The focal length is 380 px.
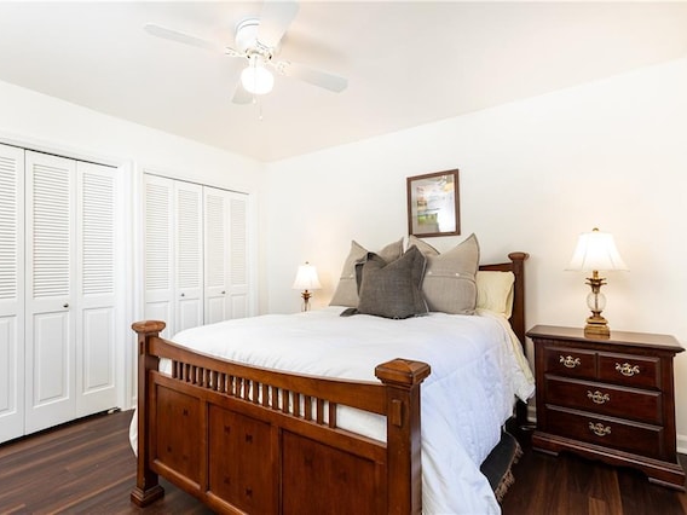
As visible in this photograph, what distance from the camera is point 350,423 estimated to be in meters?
1.23

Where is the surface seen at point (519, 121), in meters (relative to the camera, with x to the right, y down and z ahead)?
(1.32, -1.02, 2.86)

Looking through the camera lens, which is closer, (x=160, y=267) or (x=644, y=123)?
(x=644, y=123)

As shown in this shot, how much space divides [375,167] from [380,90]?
0.99 m

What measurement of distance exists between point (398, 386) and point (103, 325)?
2.87 m

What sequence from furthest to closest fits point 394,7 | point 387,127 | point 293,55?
point 387,127 > point 293,55 > point 394,7

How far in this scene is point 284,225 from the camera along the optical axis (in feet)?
14.1

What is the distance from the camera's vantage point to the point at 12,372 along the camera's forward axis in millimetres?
2535

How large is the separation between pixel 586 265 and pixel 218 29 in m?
2.41

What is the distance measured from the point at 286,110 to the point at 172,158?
1.25 m

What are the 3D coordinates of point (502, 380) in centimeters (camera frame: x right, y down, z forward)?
(83, 64, 199)

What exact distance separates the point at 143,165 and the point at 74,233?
79 cm

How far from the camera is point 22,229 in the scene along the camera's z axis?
102 inches

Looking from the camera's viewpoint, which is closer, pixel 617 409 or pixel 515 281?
pixel 617 409

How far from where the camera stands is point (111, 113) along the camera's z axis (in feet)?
9.85

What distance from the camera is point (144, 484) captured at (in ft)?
5.99

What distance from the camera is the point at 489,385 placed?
1.79m

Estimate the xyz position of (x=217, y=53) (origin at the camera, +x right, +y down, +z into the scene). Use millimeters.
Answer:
(-741, -1193, 2221)

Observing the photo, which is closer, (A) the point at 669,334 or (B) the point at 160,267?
(A) the point at 669,334

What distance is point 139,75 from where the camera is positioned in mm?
2460

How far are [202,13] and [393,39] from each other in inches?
39.0

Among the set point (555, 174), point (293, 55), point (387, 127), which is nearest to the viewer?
point (293, 55)

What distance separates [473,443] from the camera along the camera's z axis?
1445mm
